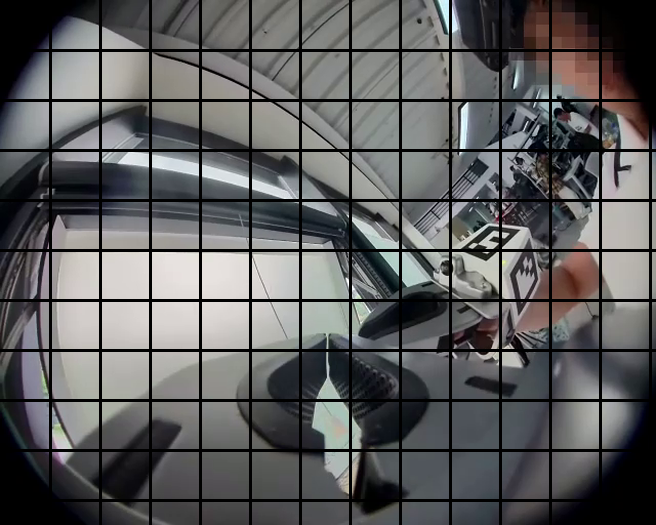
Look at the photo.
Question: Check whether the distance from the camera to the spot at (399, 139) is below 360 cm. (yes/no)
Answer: yes

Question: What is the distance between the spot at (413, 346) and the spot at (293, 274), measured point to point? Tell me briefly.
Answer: They're about 40.9 cm apart.

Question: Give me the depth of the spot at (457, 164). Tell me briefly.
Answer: Depth: 271.6 cm.

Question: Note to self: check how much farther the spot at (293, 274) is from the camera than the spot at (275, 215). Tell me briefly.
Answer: 12.3 cm, approximately.

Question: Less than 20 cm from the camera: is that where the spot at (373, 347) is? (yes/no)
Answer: yes

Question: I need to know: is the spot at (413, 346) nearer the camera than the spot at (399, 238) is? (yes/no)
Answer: yes

